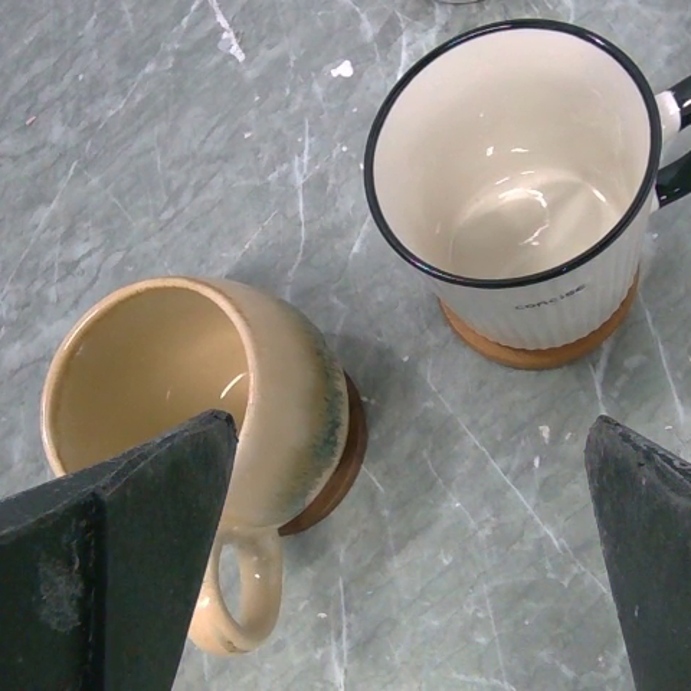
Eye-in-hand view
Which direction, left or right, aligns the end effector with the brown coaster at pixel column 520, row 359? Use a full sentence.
Relative to the end effector, the brown coaster at pixel column 520, row 359 falls on the right.
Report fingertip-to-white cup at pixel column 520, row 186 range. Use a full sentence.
Measured from the fingertips, the white cup at pixel column 520, row 186 is 5.2 inches away.
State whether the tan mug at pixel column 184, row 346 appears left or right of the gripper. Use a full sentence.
Relative to the end effector, the tan mug at pixel column 184, row 346 falls on the left.
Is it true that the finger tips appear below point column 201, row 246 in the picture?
Yes.
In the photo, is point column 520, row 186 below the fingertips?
No.
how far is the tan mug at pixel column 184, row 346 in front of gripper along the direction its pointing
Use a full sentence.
Looking down the gripper's axis, the fingertips are behind the tan mug at pixel column 184, row 346 by 3.2 inches.
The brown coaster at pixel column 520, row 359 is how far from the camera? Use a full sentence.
The brown coaster at pixel column 520, row 359 has a depth from the camera of 10.5 inches.
